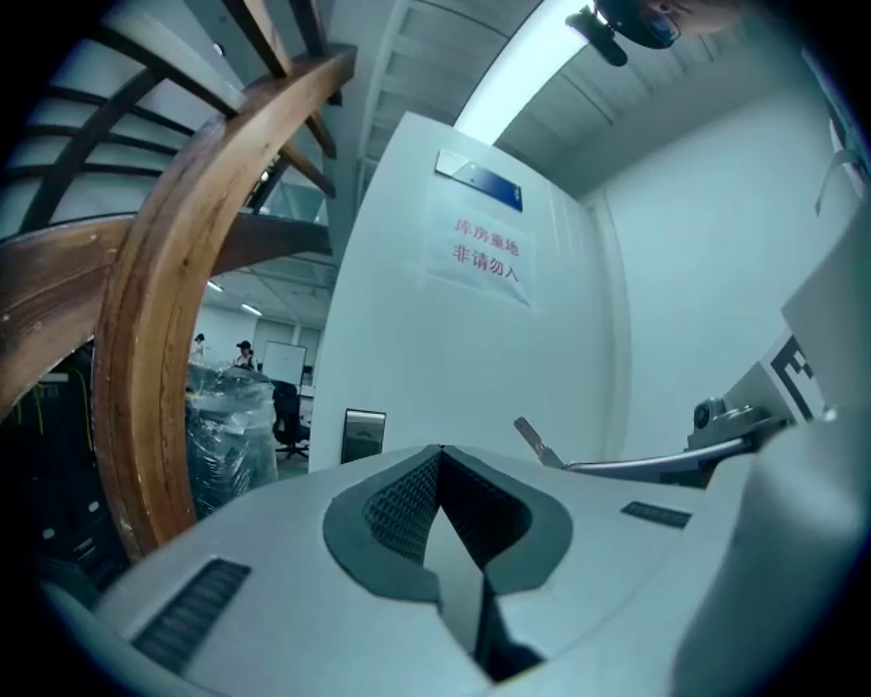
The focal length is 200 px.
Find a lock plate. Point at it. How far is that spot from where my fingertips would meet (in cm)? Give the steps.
Where the fingertips would meet: pixel (452, 441), depth: about 11.0 cm
Lock plate: pixel (364, 436), depth: about 32.3 cm
Forward = object depth - fingertip depth = 32.3 - 11.0 = 21.3 cm
Right of the fingertips: about -13.4 cm
Down from the fingertips: about 9.8 cm
Total distance = sqrt(forward^2 + right^2 + down^2) = sqrt(21.3^2 + (-13.4)^2 + 9.8^2) = 27.0 cm
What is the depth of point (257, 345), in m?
3.252
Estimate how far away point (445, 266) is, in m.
0.410
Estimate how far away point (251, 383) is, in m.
0.715
